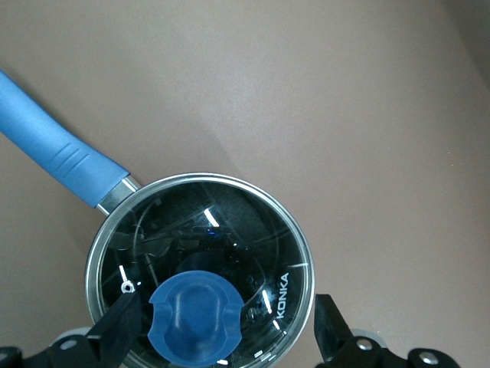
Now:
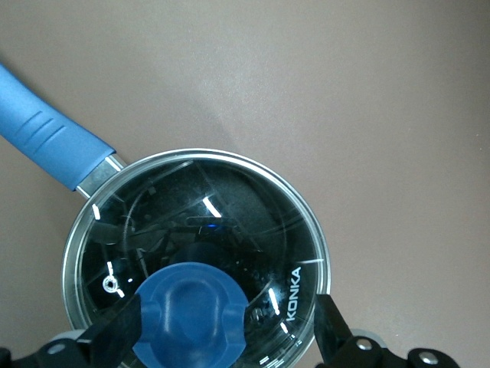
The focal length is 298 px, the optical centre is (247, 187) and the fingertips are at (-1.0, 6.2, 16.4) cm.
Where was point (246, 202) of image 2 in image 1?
[243, 213]
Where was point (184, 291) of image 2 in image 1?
[191, 294]
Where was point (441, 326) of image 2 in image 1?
[418, 323]
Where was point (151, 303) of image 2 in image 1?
[164, 303]
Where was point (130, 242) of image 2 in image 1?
[140, 248]
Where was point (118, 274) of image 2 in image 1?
[134, 279]
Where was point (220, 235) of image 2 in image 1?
[220, 242]
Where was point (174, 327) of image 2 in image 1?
[182, 323]
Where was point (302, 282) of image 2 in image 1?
[290, 285]
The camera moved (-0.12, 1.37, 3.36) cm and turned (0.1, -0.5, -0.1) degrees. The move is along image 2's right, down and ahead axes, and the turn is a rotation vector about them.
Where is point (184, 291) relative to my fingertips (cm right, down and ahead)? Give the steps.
In image 1: (191, 294)
Lens distortion: small
With the camera's turn undone = (191, 294) rotated by (-0.1, 0.5, 0.1) degrees = (193, 294)
Parallax in x = 193 − 184 = 9 px, too small to triangulate
Estimated depth ≈ 14.9 cm
Right of the camera = (x − centre x) × depth ÷ focal length = (184 − 247) × 14.9 ÷ 298 = -3.2 cm
Down from the camera = (y − centre y) × depth ÷ focal length = (291 − 187) × 14.9 ÷ 298 = 5.2 cm
Offset = (right, down, depth) − fingertips = (-3.2, 5.2, 14.9) − (-1.0, 6.2, 16.4) = (-2.2, -1.0, -1.5) cm
Would the fingertips close on that exact spot? maybe
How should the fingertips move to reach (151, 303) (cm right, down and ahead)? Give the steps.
In image 1: (164, 303)
Lens distortion: small
With the camera's turn undone = (164, 303) rotated by (-0.1, 0.5, 0.1) degrees = (167, 303)
Parallax in x = 167 − 151 = 16 px
Pixels from centre = 167 − 247 = -80 px
Depth = (focal length × move right − pixels from centre × move ahead) ÷ parallax = (298 × (-0.12) − (-80) × 3.36) ÷ 16 = (-35.76 − (-268.8)) ÷ 16 = 233.04 ÷ 16 = 14.6 cm
Right of the camera = (x − centre x) × depth ÷ focal length = (151 − 247) × 14.6 ÷ 298 = -4.7 cm
Down from the camera = (y − centre y) × depth ÷ focal length = (303 − 187) × 14.6 ÷ 298 = 5.7 cm
Offset = (right, down, depth) − fingertips = (-4.7, 5.7, 14.6) − (-1.0, 6.2, 16.4) = (-3.7, -0.5, -1.8) cm
Would the fingertips close on that exact spot? maybe
